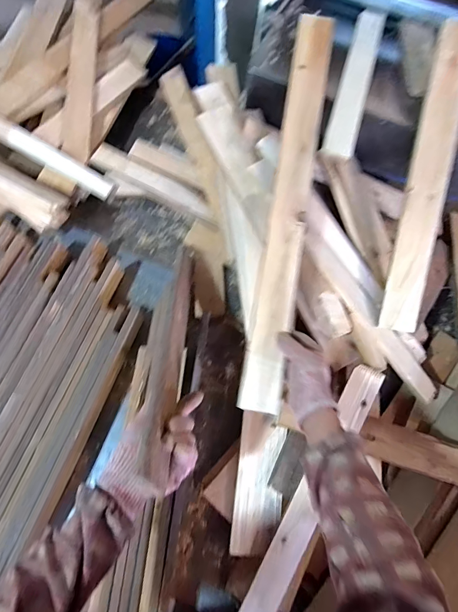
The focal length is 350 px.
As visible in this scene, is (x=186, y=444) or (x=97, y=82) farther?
(x=97, y=82)

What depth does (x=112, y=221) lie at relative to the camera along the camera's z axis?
804mm

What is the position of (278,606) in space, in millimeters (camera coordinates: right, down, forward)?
(75, 458, 529)

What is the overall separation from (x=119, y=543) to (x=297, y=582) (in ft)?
1.086

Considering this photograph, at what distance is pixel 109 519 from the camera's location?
1.276 ft

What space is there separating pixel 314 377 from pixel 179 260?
35.9cm

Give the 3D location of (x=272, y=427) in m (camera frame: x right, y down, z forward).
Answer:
(0.077, 0.214, 0.615)

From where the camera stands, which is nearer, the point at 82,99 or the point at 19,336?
the point at 19,336

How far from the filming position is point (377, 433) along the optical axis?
581mm

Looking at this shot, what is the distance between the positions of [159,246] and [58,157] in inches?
11.18

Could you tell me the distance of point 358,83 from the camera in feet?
1.993

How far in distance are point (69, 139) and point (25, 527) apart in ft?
2.430

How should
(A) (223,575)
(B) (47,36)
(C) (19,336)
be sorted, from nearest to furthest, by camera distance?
(A) (223,575), (C) (19,336), (B) (47,36)

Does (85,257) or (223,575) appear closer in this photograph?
(223,575)

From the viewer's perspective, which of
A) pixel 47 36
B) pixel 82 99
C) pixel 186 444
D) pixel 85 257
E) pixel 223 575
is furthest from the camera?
pixel 47 36

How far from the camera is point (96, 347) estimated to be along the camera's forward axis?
0.642 meters

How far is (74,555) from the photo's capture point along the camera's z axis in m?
0.360

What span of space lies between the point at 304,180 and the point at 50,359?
0.544 metres

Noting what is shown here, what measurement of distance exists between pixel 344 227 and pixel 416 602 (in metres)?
0.553

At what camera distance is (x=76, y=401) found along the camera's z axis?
606mm

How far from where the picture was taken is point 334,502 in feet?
1.269

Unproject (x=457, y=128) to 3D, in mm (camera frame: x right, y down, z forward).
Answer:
(381, -296, 580)

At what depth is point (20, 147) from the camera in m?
0.721
